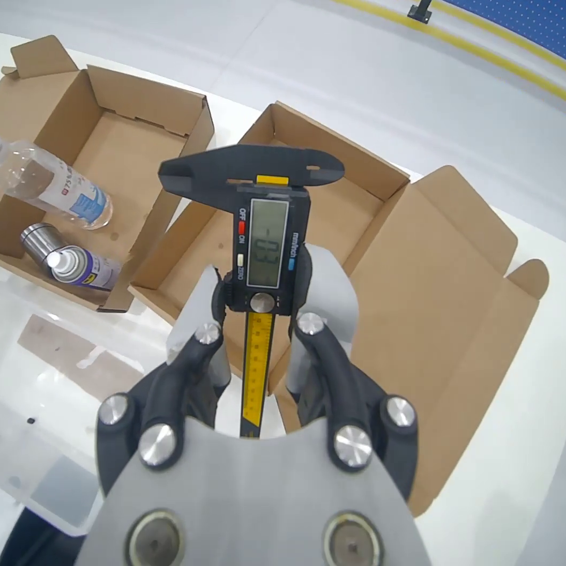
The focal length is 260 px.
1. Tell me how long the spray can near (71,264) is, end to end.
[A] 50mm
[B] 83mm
[B]
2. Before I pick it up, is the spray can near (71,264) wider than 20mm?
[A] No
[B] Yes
[B]
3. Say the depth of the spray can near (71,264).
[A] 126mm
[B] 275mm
[B]
